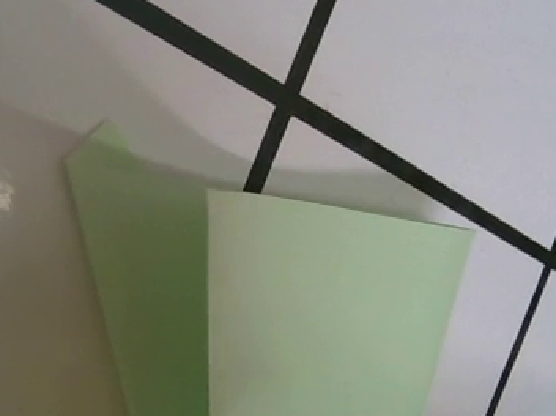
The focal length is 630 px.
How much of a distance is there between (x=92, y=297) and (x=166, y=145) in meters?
0.03

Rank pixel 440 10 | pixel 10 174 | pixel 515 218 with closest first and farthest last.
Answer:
pixel 10 174, pixel 440 10, pixel 515 218

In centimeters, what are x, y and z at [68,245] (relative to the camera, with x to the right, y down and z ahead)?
(-3.2, 0.6, 9.1)

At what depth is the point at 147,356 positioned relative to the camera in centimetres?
10.2

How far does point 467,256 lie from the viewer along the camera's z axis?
15.1 centimetres

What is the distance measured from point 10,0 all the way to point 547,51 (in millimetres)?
124

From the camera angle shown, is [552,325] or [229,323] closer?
[229,323]

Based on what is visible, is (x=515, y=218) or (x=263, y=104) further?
(x=515, y=218)

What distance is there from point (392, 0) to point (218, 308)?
67mm

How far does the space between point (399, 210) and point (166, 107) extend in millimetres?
59

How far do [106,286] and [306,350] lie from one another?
0.148ft

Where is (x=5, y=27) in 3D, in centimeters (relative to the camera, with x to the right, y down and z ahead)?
(-3.6, -2.4, 8.1)

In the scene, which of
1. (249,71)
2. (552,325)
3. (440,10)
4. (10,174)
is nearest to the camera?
(10,174)

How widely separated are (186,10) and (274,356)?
2.51 inches

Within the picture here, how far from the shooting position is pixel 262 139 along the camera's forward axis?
0.11 metres

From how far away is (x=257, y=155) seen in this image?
0.11 meters

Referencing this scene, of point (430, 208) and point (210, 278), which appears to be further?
point (430, 208)

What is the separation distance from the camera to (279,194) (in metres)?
0.11

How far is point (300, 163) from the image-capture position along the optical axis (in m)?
0.12

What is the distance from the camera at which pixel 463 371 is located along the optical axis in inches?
6.27

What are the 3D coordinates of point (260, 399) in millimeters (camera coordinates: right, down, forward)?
(-3, 37, 118)

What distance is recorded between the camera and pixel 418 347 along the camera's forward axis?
0.14m

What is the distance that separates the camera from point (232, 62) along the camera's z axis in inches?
4.07
